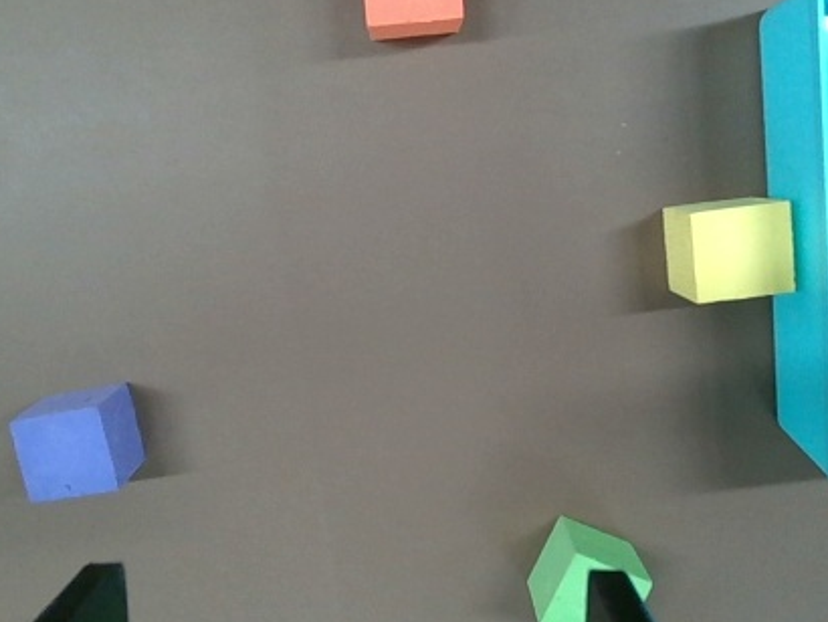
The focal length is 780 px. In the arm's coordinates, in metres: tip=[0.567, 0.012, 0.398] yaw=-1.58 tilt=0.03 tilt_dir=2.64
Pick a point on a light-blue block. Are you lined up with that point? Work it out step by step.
Light-blue block: pixel (79, 445)
Spot straight below the gripper: (402, 305)
Offset right in the image ≈ -0.216 m
Offset up in the image ≈ -0.084 m
Image right, in the arm's axes = (cos(yaw), sin(yaw)) = (cos(-1.58), sin(-1.58)) = (-0.009, -1.000)
Image up, in the arm's axes = (-sin(yaw), cos(yaw)) = (1.000, -0.009)
Move = offset right × image right + offset up × image up = -0.216 × (-0.009, -1.000) + (-0.084) × (1.000, -0.009) = (-0.082, 0.217) m
New position = tip + move = (0.567, 0.012) + (-0.082, 0.217) = (0.485, 0.229) m
Distance to move = √((-0.082)² + 0.217²) = 0.232 m
Lined up (within 0.02 m)? 0.232 ≥ 0.02, so no
